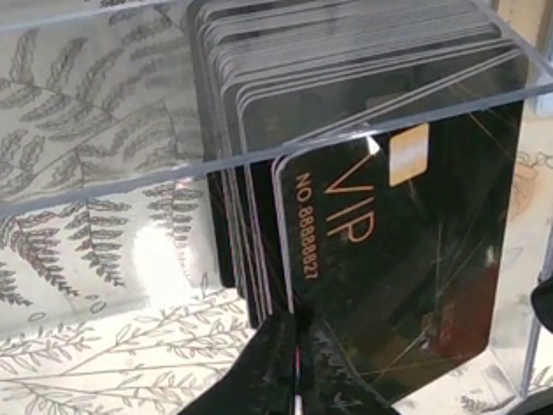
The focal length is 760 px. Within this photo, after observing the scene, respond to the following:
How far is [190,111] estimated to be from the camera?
181 millimetres

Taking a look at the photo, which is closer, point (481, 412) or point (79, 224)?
point (79, 224)

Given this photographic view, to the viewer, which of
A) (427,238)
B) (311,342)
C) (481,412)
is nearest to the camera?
(311,342)

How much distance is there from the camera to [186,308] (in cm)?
22.5

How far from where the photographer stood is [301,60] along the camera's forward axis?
0.460 ft

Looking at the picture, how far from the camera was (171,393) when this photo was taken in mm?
248

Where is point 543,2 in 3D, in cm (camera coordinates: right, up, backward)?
(6.4, 4.9, -18.0)

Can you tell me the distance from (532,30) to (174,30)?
3.45 inches

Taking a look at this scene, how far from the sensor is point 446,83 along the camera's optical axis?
0.13 metres

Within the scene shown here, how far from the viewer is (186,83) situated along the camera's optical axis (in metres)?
0.18

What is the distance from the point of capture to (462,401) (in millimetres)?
289

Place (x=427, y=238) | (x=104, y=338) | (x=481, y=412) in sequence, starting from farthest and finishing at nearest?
(x=481, y=412)
(x=104, y=338)
(x=427, y=238)

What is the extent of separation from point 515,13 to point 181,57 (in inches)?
3.17

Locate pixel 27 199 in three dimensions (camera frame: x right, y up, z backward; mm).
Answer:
(-61, 2, -188)

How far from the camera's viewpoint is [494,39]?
14.3cm

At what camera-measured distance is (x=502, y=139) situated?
0.445 feet

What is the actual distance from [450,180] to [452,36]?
0.095 ft

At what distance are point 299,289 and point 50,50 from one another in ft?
0.25

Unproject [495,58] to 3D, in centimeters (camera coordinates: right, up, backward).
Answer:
(4.1, 2.7, -13.9)

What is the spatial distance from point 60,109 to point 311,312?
0.08 m

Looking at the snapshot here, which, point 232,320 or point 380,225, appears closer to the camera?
point 380,225

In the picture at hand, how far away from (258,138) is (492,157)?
43 mm

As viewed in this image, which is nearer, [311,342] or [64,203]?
[311,342]
